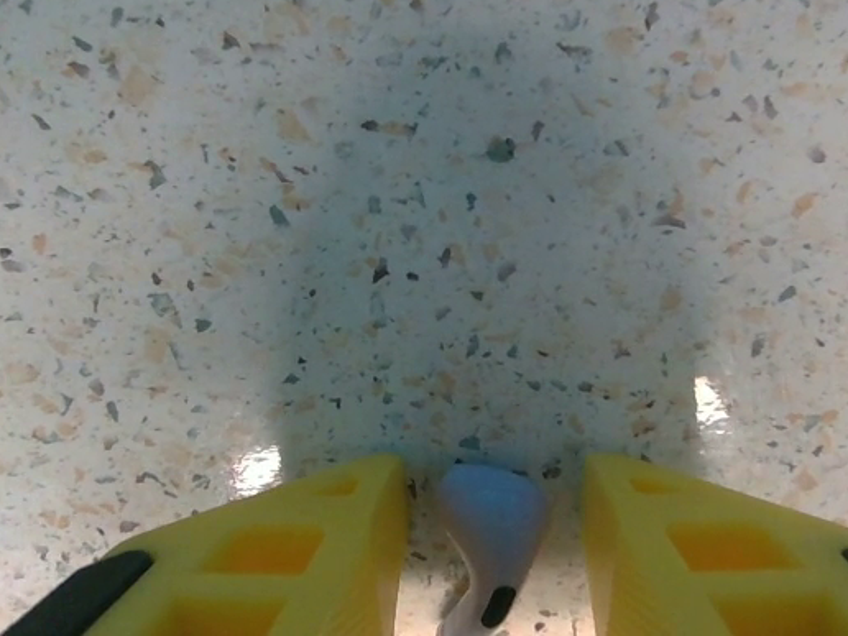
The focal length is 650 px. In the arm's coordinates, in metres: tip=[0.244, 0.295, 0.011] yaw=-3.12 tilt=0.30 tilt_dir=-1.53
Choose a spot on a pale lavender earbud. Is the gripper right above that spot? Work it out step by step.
Pale lavender earbud: pixel (493, 518)
Spot straight below the gripper: (491, 487)
Error right in the image: about 0.000 m
Error up in the image: about 0.000 m
Image right, in the arm's axes = (cos(yaw), sin(yaw)) = (cos(-3.12), sin(-3.12)) = (-1.000, -0.022)
Image up, in the arm's axes = (-sin(yaw), cos(yaw)) = (0.022, -1.000)
Move = error right * image right + error up * image up = 0.000 * (-1.000, -0.022) + 0.000 * (0.022, -1.000) = (0.000, 0.000) m
Target = tip + move = (0.244, 0.295) + (0.000, 0.000) = (0.244, 0.295) m
Distance to move = sqrt(0.000^2 + 0.000^2) = 0.000 m
Lined up (within 0.02 m)? 0.000 < 0.02, so yes
